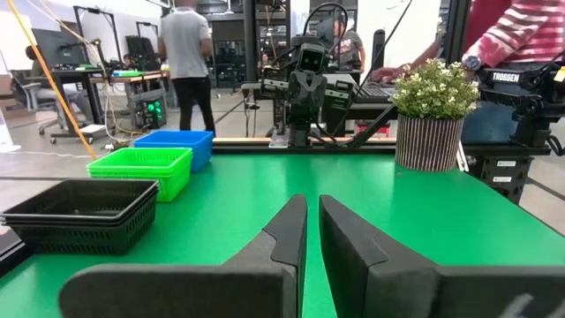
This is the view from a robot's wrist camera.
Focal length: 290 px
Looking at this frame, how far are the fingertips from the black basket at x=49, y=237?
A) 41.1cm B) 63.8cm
A)
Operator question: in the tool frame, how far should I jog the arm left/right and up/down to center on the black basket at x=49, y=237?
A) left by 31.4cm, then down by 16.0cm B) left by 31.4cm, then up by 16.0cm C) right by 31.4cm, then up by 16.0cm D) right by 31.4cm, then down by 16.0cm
A)
